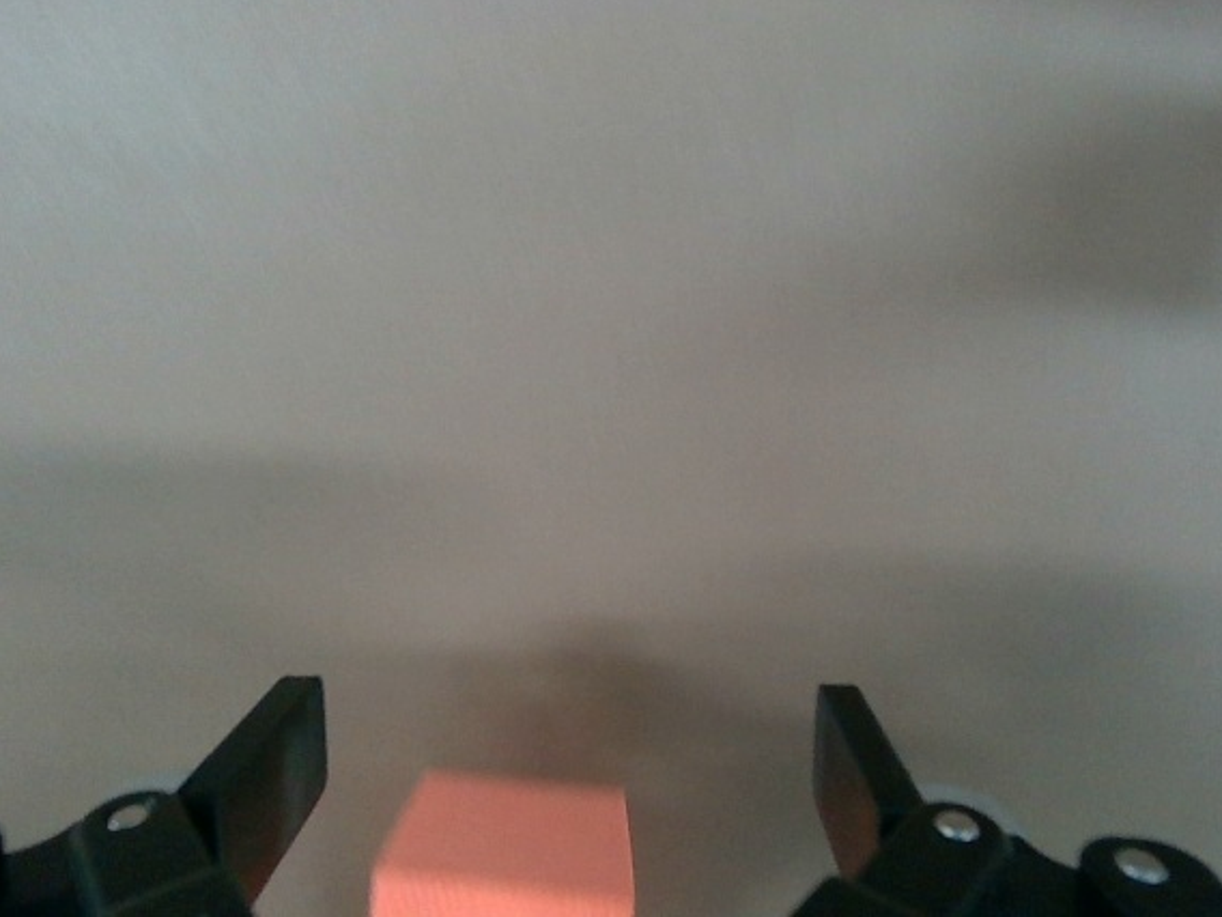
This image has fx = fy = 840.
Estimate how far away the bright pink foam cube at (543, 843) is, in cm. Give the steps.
Actual size ≈ 6.2 cm
Edge pixels: (386, 843), (629, 843)
Apparent size = 629 - 386 = 243 px
Distance = focal length * actual size / apparent size = 840 * 6.2 / 243 = 21.4 cm
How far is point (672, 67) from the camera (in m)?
0.227
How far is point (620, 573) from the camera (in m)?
0.239
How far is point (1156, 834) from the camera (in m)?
0.253
